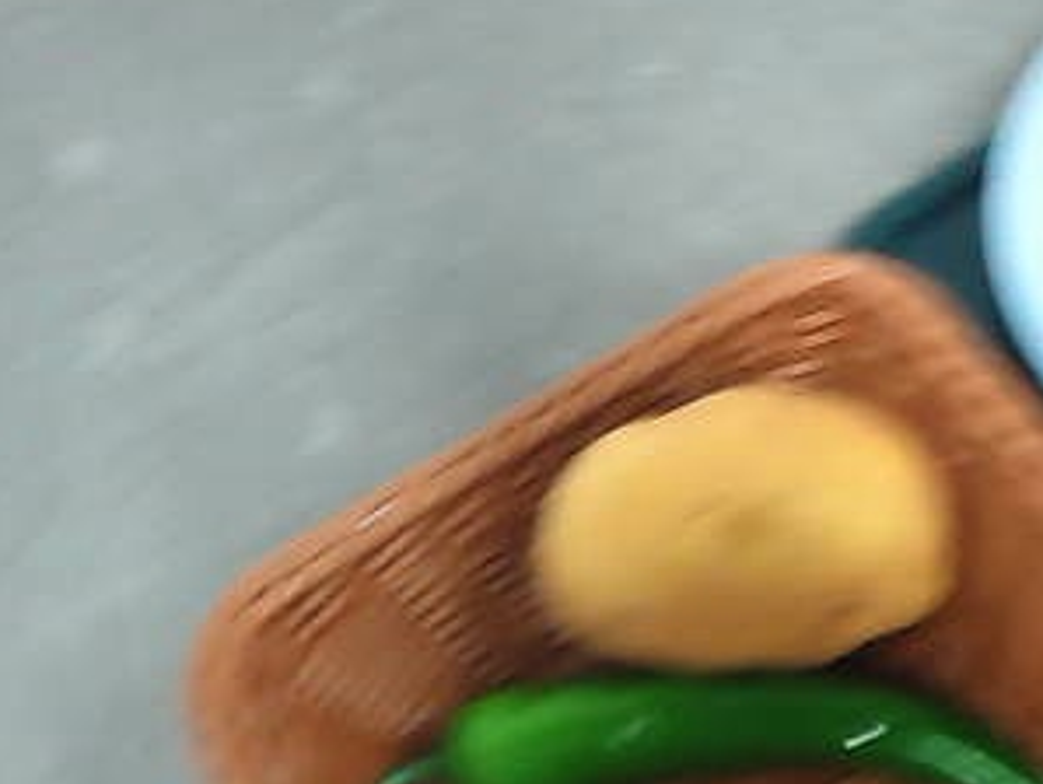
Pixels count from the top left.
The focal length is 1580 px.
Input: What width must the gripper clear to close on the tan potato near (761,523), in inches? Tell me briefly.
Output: 2.4 in wide.
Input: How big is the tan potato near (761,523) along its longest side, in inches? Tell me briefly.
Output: 3.7 in.
